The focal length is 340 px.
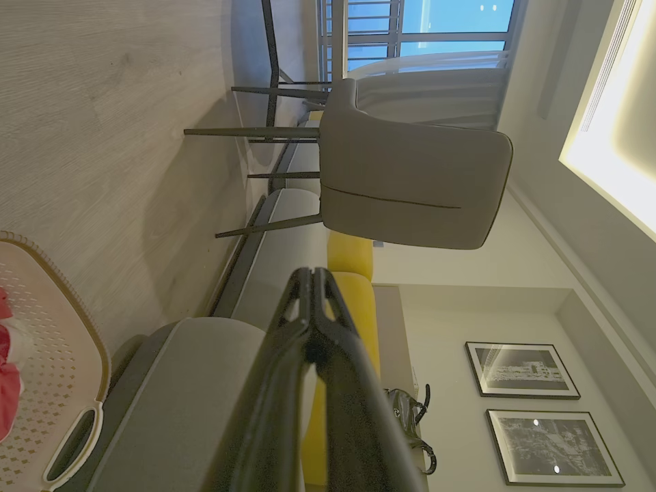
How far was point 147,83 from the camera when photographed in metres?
0.79

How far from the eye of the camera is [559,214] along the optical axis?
3.15m

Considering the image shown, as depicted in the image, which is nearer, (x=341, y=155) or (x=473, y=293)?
(x=341, y=155)

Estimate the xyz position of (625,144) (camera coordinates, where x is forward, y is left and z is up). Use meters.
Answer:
(2.384, -2.191, 0.746)

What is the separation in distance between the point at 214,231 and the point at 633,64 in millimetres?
3053

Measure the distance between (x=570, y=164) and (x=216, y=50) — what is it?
2942mm

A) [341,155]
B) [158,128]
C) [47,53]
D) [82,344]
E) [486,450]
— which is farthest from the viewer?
[486,450]

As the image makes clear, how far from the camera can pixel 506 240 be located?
319.4 centimetres

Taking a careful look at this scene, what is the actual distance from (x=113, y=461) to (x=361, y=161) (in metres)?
0.88

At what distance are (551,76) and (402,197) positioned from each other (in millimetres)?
3339

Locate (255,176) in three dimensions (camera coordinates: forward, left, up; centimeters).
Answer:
(158.9, 35.0, 34.0)

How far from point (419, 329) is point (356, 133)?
7.033ft

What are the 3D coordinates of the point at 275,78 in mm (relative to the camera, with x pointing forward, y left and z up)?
(1695, 275, 880)

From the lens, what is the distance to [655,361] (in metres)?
2.09

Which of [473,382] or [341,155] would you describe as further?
[473,382]

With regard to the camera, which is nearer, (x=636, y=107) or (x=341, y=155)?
(x=341, y=155)

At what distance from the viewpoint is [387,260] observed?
3067 millimetres

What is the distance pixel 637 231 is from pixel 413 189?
2.33 m

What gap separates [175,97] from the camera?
91.6 cm

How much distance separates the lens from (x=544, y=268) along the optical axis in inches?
112.39

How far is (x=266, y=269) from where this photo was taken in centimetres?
131.3

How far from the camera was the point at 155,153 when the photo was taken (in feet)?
2.73

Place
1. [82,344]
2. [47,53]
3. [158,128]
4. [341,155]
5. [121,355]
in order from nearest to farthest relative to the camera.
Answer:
[82,344] < [47,53] < [121,355] < [158,128] < [341,155]
